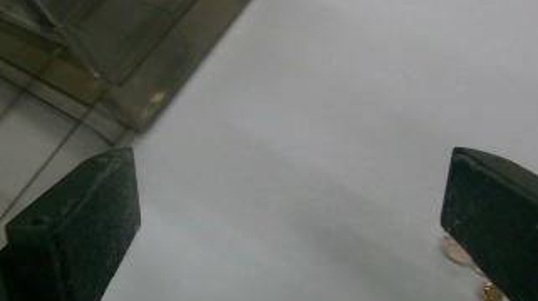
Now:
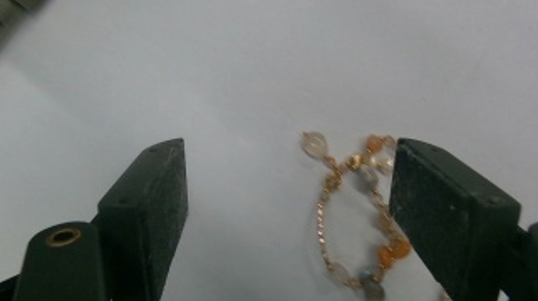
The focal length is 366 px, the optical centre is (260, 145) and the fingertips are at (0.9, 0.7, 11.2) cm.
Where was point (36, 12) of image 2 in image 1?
[145, 133]
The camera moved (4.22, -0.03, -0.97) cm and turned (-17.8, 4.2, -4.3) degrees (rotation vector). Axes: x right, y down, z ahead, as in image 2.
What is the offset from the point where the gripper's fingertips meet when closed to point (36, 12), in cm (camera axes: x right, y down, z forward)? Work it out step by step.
In image 1: (145, 133)
Lens distortion: small
Without the rotation = (145, 133) rotated by (17.8, -4.2, 4.3) degrees = (112, 1)
Parallax in x = 112 - 36 = 76 px
Pixels from centre = 112 - 260 = -148 px
Depth = (focal length * move right - pixels from centre * move ahead) / parallax = (366 * 4.22 - (-148) * (-0.97)) / 76 = (1544.52 - 143.56) / 76 = 1400.96 / 76 = 18.4 cm
Right of the camera ≈ -11.4 cm
Down from the camera ≈ -6.8 cm
Offset = (right, down, depth) - fingertips = (-11.4, -6.8, 18.4) - (0.9, 0.7, 11.2) = (-12.3, -7.5, 7.2) cm
Would closing now pinch that exact spot? no
